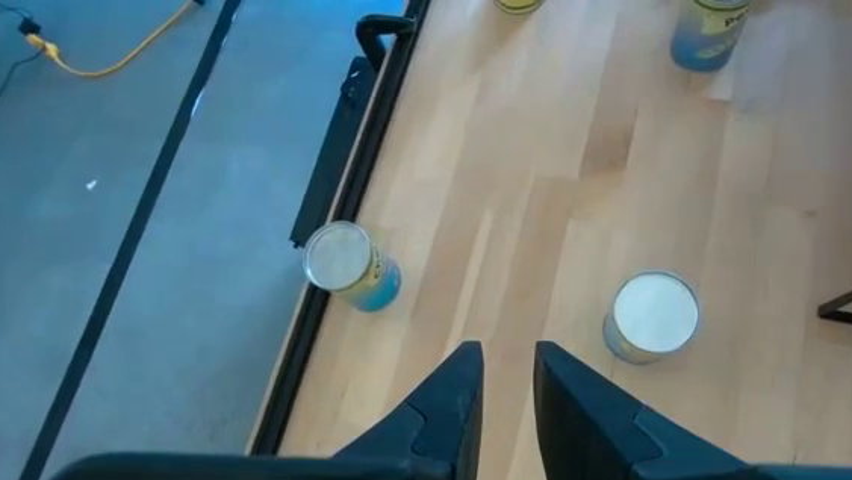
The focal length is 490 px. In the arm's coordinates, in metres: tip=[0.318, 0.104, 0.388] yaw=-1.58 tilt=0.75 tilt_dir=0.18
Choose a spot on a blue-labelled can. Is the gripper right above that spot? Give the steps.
Blue-labelled can: at (351, 270)
Going straight down, the gripper lands at: (545, 449)
Gap right in the image: about -0.165 m
Gap up in the image: about 0.153 m
Image right, in the arm's axes = (cos(yaw), sin(yaw)) = (cos(-1.58), sin(-1.58)) = (-0.009, -1.000)
Image up, in the arm's axes = (-sin(yaw), cos(yaw)) = (1.000, -0.009)
Move = gap right * image right + gap up * image up = -0.165 * (-0.009, -1.000) + 0.153 * (1.000, -0.009) = (0.154, 0.164) m
Target = tip + move = (0.318, 0.104) + (0.154, 0.164) = (0.472, 0.268) m
Distance to move = sqrt(0.154^2 + 0.164^2) = 0.225 m
Lined up (within 0.02 m)? 0.225 >= 0.02, so no
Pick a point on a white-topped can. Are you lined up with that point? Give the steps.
White-topped can: at (649, 326)
Going straight down, the gripper lands at: (545, 449)
Gap right in the image: about 0.091 m
Gap up in the image: about 0.089 m
Image right, in the arm's axes = (cos(yaw), sin(yaw)) = (cos(-1.58), sin(-1.58)) = (-0.009, -1.000)
Image up, in the arm's axes = (-sin(yaw), cos(yaw)) = (1.000, -0.009)
Move = gap right * image right + gap up * image up = 0.091 * (-0.009, -1.000) + 0.089 * (1.000, -0.009) = (0.088, -0.092) m
Target = tip + move = (0.318, 0.104) + (0.088, -0.092) = (0.406, 0.012) m
Distance to move = sqrt(0.088^2 + (-0.092)^2) = 0.127 m
Lined up (within 0.02 m)? 0.127 >= 0.02, so no
